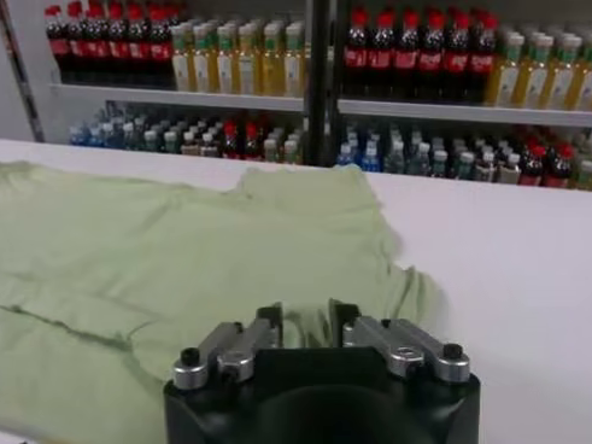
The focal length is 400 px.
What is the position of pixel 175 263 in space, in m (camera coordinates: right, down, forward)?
(-0.117, 0.041, 0.386)

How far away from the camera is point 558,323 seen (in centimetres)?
32.7

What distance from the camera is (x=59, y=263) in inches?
15.23

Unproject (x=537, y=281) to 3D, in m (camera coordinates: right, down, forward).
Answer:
(0.228, 0.057, 0.372)

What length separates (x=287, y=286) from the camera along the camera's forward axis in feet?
1.186

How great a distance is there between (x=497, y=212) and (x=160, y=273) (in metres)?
0.391

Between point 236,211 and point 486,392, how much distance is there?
31.0 cm

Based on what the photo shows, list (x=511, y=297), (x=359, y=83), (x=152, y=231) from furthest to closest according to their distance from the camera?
(x=359, y=83), (x=152, y=231), (x=511, y=297)

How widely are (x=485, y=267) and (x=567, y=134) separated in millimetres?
1282

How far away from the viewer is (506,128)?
4.586 feet

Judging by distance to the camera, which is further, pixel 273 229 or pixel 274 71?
pixel 274 71

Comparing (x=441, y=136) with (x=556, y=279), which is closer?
(x=556, y=279)

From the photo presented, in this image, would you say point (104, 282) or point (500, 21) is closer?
point (104, 282)

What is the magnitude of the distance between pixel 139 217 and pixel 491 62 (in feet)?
3.579

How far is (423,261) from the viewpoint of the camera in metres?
0.398

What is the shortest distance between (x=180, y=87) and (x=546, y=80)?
1108mm

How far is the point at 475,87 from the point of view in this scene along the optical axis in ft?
3.874

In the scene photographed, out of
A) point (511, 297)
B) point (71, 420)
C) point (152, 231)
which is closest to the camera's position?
point (71, 420)

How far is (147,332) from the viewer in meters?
0.302

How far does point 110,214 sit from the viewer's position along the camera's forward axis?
465mm

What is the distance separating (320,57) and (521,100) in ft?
1.993

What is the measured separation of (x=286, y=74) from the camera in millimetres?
1232

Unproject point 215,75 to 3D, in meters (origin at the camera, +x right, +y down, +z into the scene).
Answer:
(-0.259, -0.468, 1.276)
